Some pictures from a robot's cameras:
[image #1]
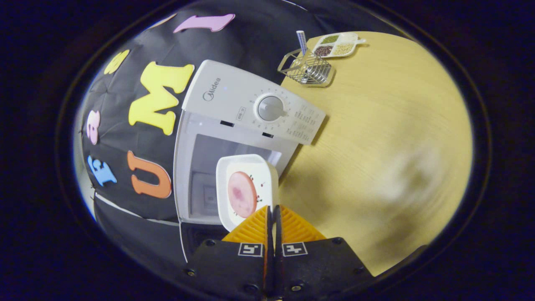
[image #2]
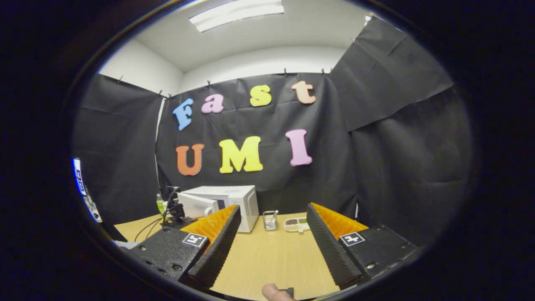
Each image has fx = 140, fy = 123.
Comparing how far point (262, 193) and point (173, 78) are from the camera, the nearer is point (262, 193).
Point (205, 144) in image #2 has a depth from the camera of 105.8 cm.
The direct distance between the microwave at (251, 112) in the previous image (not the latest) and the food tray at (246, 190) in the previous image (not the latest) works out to 12.9 cm.
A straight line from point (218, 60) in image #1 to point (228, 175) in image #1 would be 48.4 cm long.
